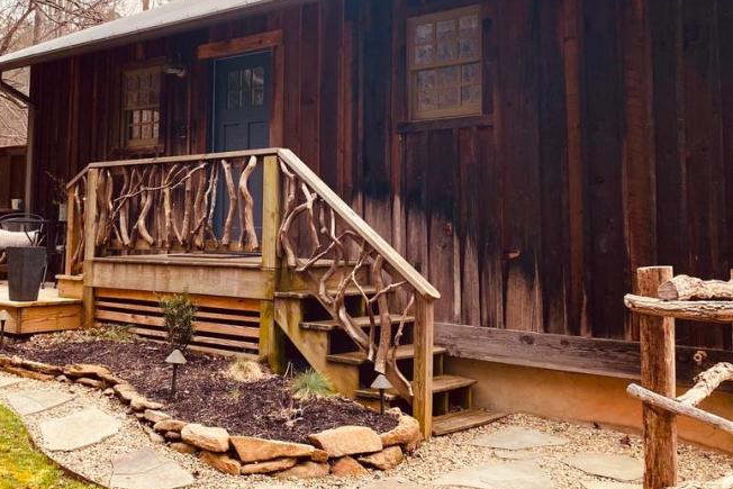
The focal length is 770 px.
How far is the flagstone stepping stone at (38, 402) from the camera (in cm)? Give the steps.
Edges: (8, 405), (73, 395)
Physical size ≈ 38.0 cm
Size in pixels = √((73 − 8)² + (405 − 395)²) = 66 px
Depth = focal length × physical size / size in pixels = 770 × 38.0 / 66 = 443.3 cm
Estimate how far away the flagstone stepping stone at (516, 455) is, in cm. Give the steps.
Edges: (494, 453), (538, 457)
Physical size ≈ 23.9 cm
Size in pixels = √((538 − 494)² + (457 − 453)²) = 44 px
Depth = focal length × physical size / size in pixels = 770 × 23.9 / 44 = 418.2 cm
